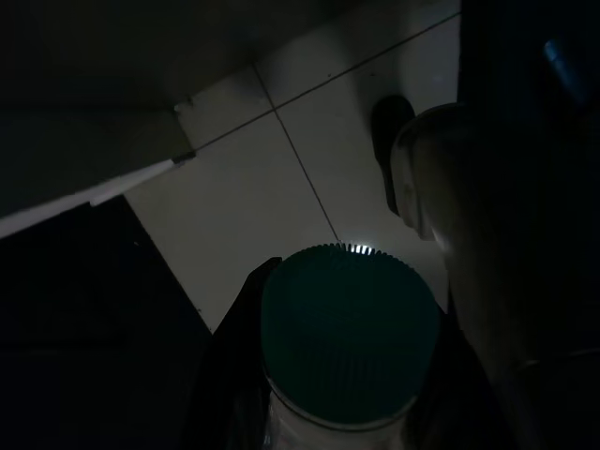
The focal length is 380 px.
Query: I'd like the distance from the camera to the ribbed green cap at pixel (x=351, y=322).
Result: 6.7 centimetres or so.
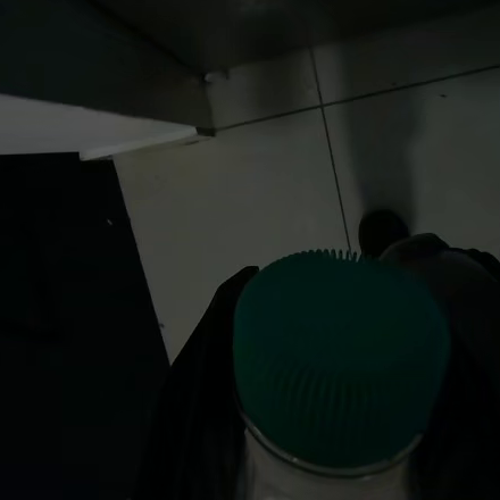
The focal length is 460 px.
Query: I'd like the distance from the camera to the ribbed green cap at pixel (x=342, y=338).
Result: 6.6 centimetres or so.
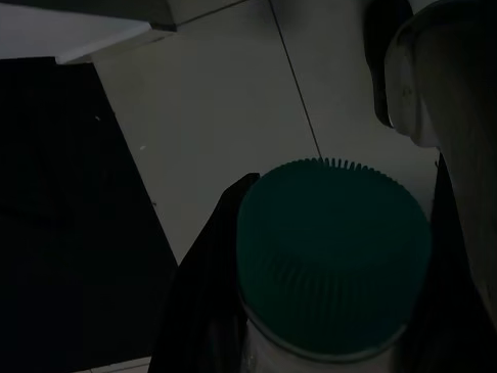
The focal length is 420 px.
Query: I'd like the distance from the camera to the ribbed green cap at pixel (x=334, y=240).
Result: 6.7 centimetres or so.
